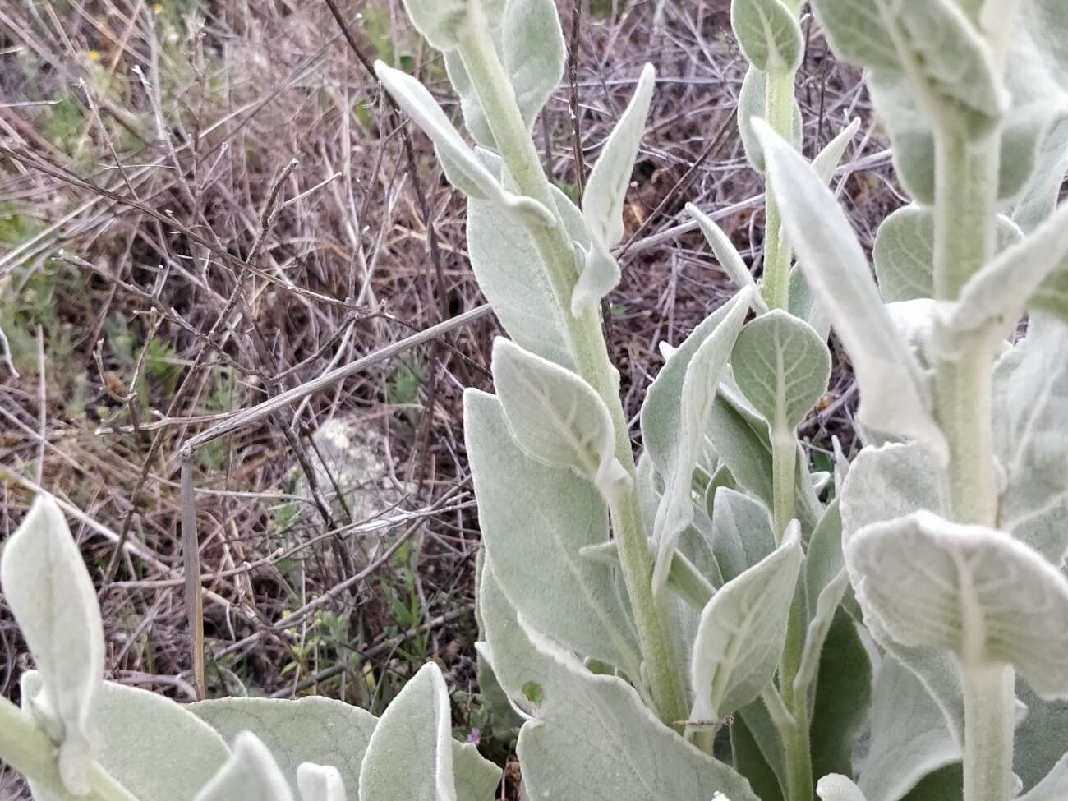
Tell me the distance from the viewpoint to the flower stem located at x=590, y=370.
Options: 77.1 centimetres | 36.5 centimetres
77.1 centimetres

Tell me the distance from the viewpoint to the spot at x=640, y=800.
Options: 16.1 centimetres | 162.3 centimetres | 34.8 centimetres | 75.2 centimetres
75.2 centimetres

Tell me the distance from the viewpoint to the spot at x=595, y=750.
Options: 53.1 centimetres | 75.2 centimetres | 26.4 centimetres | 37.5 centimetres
75.2 centimetres

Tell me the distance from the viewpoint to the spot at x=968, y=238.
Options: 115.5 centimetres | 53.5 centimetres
53.5 centimetres

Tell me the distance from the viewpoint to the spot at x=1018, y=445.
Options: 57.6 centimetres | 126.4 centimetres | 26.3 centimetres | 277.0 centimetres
57.6 centimetres

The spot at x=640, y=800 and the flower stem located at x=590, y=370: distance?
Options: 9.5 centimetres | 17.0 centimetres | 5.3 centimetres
17.0 centimetres

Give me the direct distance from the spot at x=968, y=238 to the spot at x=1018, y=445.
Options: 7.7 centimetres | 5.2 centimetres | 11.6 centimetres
7.7 centimetres

